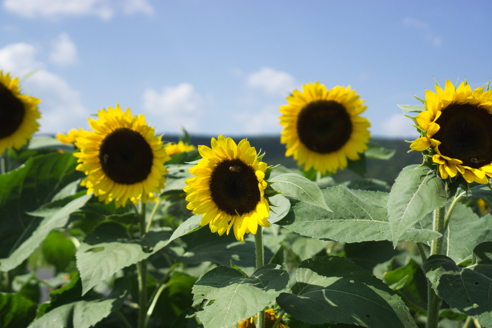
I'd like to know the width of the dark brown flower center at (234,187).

80 millimetres or so.

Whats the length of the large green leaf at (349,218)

Looks like 230 millimetres.

